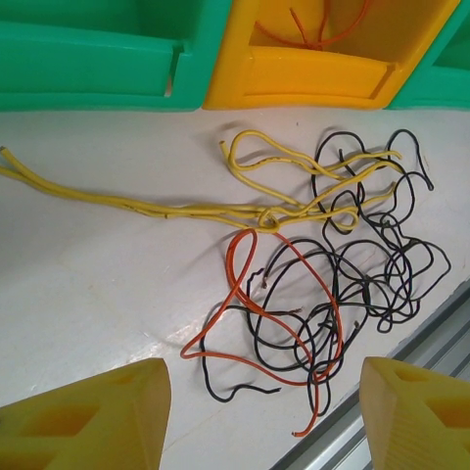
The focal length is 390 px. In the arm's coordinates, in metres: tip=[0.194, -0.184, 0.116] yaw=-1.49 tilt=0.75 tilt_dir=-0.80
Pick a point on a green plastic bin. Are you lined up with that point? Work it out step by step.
Green plastic bin: at (17, 54)
Going straight down, the gripper lands at: (134, 312)
Error right in the picture ≈ -0.048 m
Error up in the picture ≈ 0.089 m
Picture right, in the arm's axes = (cos(yaw), sin(yaw)) = (cos(-1.49), sin(-1.49)) = (0.081, -0.997)
Picture up, in the arm's axes = (-sin(yaw), cos(yaw)) = (0.997, 0.081)
Move = error right × picture right + error up × picture up = -0.048 × (0.081, -0.997) + 0.089 × (0.997, 0.081) = (0.085, 0.055) m
Goal = tip + move = (0.194, -0.184) + (0.085, 0.055) = (0.279, -0.129) m
Length of the move = √(0.085² + 0.055²) = 0.101 m
Lined up (within 0.02 m)? 0.101 ≥ 0.02, so no
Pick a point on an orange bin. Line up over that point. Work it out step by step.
Orange bin: at (373, 43)
Going straight down, the gripper lands at: (134, 312)
Error right in the picture ≈ 0.122 m
Error up in the picture ≈ 0.141 m
Picture right, in the arm's axes = (cos(yaw), sin(yaw)) = (cos(-1.49), sin(-1.49)) = (0.081, -0.997)
Picture up, in the arm's axes = (-sin(yaw), cos(yaw)) = (0.997, 0.081)
Move = error right × picture right + error up × picture up = 0.122 × (0.081, -0.997) + 0.141 × (0.997, 0.081) = (0.150, -0.110) m
Goal = tip + move = (0.194, -0.184) + (0.150, -0.110) = (0.344, -0.294) m
Length of the move = √(0.150² + (-0.110)²) = 0.186 m
Already lined up (within 0.02 m)? 0.186 ≥ 0.02, so no
